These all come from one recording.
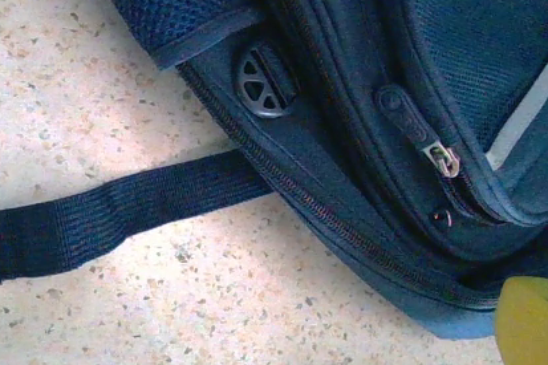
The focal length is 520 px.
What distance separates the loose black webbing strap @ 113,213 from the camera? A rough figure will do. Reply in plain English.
From where the picture was taken, the loose black webbing strap @ 113,213 is about 21 centimeters away.
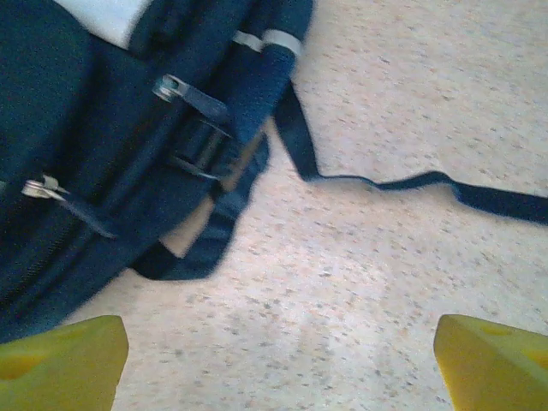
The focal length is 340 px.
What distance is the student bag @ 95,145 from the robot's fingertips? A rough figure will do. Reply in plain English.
The gap from the gripper tips to the student bag @ 95,145 is around 14 centimeters.
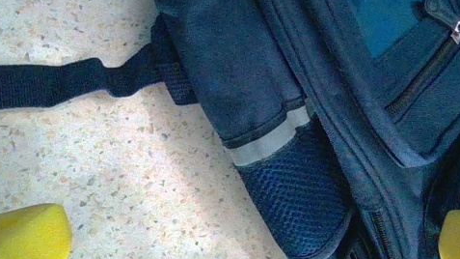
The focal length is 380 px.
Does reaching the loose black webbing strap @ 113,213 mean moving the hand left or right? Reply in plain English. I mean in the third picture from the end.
Compared with the jaws, the loose black webbing strap @ 113,213 is off to the left.
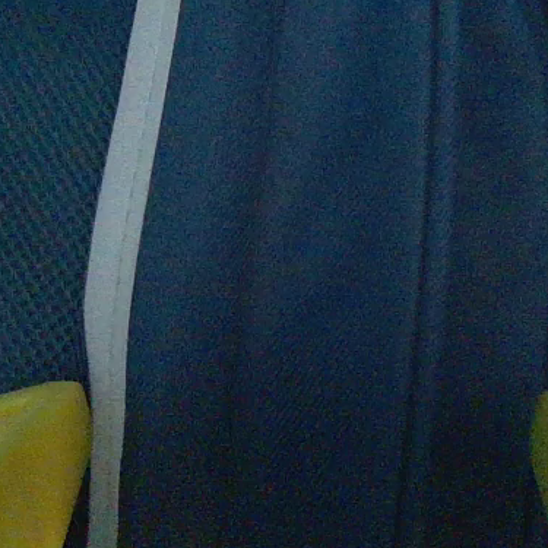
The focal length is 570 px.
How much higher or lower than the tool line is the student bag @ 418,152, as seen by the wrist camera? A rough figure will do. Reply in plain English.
The vertical component of the student bag @ 418,152's offset from the gripper axis, in the wrist image, is 4 centimeters up.
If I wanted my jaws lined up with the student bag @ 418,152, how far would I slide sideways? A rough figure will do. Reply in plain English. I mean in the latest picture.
The left/right displacement of the student bag @ 418,152 relative to the tool tip is 2 centimeters right.
